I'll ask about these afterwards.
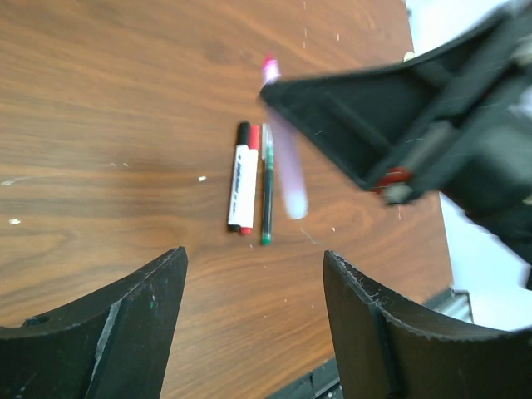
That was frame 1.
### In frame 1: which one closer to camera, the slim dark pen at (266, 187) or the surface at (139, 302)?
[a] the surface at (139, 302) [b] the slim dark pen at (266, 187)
a

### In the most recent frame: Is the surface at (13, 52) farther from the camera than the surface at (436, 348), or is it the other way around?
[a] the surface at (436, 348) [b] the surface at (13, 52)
b

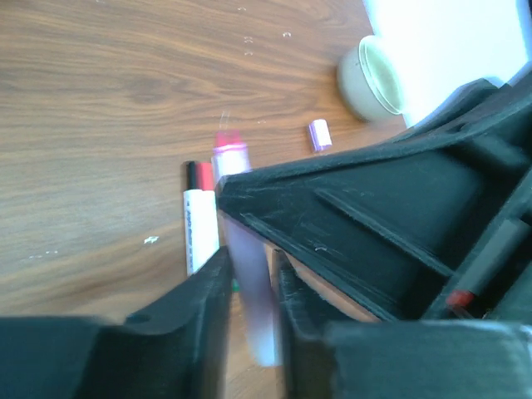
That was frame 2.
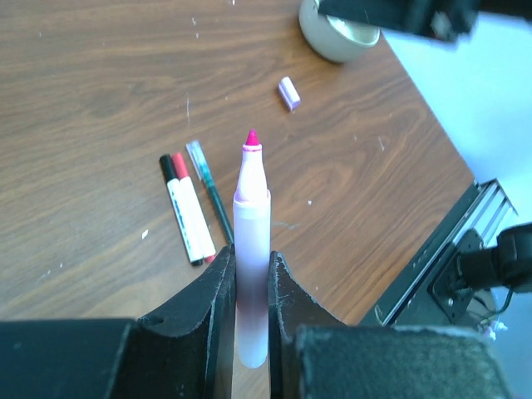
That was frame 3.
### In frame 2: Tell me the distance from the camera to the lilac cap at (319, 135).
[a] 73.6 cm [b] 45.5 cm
b

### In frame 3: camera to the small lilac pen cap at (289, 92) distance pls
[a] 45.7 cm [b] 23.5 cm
a

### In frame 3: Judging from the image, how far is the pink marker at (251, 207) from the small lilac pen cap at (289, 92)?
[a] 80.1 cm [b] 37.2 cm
b

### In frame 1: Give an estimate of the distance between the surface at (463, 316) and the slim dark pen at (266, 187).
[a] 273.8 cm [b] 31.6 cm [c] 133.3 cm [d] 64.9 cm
d

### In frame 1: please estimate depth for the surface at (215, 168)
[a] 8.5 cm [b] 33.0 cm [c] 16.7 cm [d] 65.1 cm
b

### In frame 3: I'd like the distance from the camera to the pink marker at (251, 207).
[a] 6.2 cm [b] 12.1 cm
b

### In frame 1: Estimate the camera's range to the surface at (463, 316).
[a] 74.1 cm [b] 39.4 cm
a

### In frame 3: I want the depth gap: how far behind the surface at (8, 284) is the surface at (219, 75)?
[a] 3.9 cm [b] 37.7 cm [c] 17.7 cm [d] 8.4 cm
c

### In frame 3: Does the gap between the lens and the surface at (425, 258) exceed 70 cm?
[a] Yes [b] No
b

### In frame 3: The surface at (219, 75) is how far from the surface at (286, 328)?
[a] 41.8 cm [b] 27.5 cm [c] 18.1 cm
a

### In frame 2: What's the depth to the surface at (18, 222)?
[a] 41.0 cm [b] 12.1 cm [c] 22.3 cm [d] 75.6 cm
c

